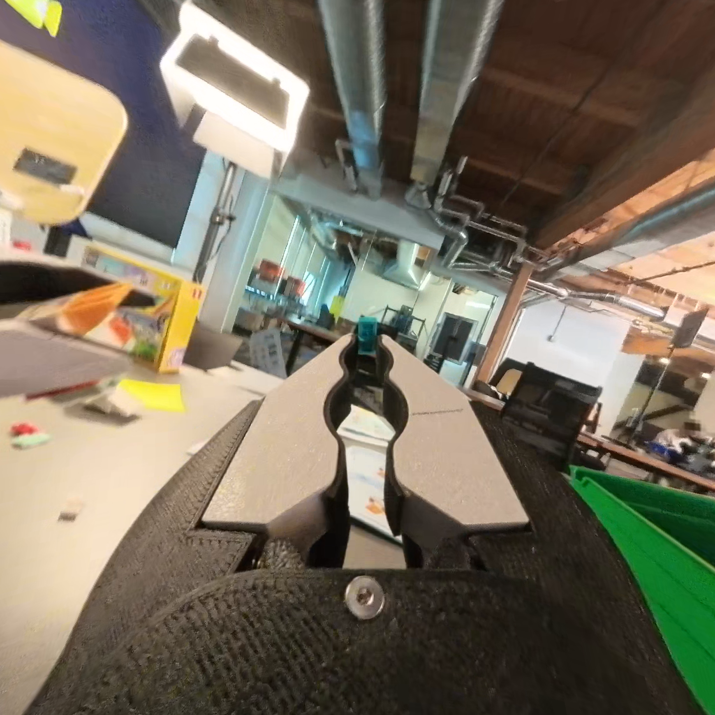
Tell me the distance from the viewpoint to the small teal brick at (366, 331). around 0.138 m
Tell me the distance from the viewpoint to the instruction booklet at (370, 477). around 0.371 m
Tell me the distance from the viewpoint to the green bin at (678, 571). around 0.213 m
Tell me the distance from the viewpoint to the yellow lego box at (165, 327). around 0.496 m
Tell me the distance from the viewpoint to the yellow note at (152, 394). around 0.416 m
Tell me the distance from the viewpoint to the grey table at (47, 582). around 0.157 m
